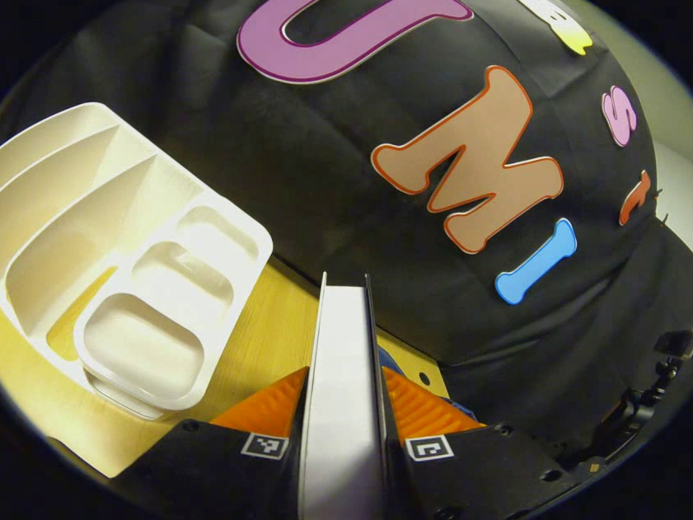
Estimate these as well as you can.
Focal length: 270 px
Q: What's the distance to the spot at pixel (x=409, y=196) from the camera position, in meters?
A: about 0.428 meters
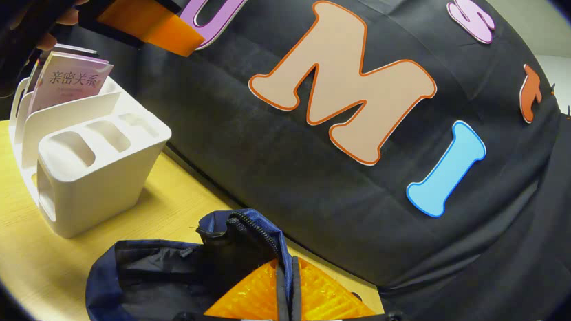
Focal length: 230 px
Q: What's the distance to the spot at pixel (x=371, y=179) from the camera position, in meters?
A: about 0.528 meters
